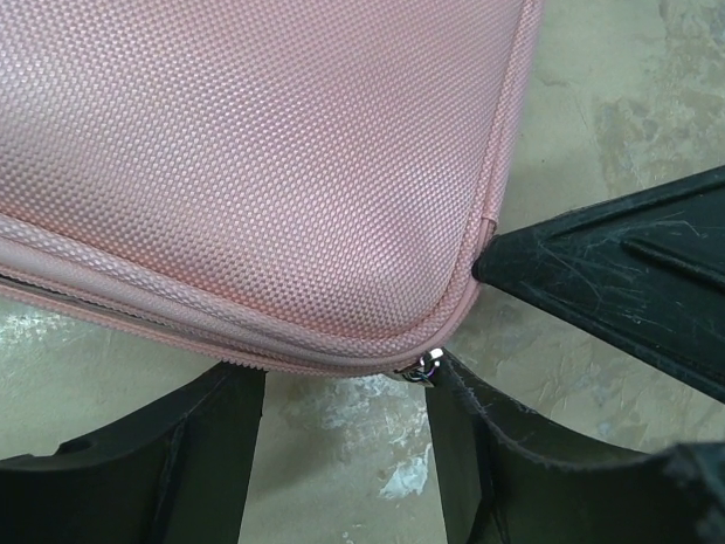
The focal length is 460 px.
<question>Point column 572, row 193 from point column 315, row 493, distance (metres)? Number only.</question>
<answer>0.203</answer>
<question>Please tell me the depth of point column 465, row 514 as seen from the camera. Answer in metres. Number only.</question>
<answer>0.091</answer>
<question>Depth of point column 642, row 397 from the viewer (metres)? Number only.</question>
<answer>0.244</answer>
<question>farther from camera: point column 315, row 493 than point column 460, row 284? Reply YES or NO.</question>
<answer>YES</answer>
<question>farther from camera: point column 572, row 193 than point column 294, row 330? Reply YES or NO.</question>
<answer>YES</answer>
<question>From where this photo was taken, how far away is point column 178, row 191 (metres)? Number only.</question>
<answer>0.096</answer>
<question>Estimate the true distance between point column 294, row 330 and point column 465, row 514. Answer in metres. Number only.</question>
<answer>0.052</answer>
